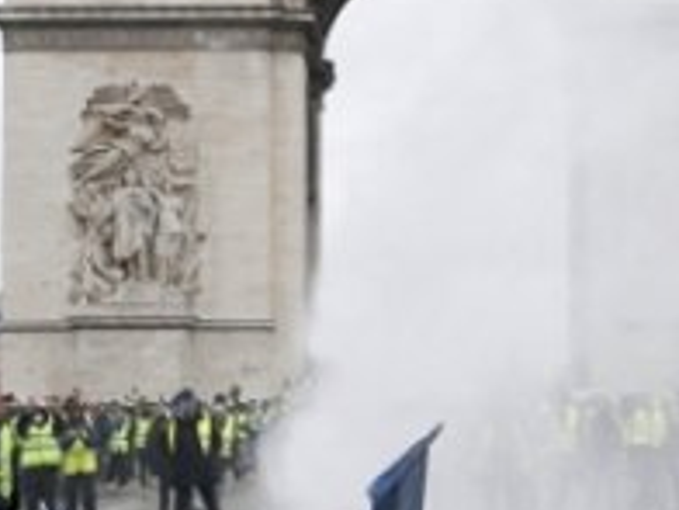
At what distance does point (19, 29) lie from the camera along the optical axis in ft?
109

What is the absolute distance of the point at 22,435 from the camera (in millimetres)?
21778

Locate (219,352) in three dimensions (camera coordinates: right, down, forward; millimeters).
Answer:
(-1836, 1493, 32548)

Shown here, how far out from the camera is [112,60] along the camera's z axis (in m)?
33.4

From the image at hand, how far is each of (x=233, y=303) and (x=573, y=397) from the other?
9980 millimetres

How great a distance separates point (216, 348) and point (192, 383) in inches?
28.3

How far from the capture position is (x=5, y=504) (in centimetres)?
1456

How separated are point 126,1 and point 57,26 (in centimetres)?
115

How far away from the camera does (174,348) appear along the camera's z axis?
32.2m

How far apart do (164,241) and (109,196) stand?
1146 millimetres

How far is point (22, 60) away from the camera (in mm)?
33337

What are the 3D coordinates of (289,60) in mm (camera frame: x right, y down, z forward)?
(-799, -3100, 33805)

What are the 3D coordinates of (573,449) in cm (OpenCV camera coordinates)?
(235, 195, 2114)

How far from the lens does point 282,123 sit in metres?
33.6

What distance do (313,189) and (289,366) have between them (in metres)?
6.71

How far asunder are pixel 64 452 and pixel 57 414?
151 cm

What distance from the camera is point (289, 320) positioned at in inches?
1312

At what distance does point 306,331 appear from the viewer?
3366 centimetres
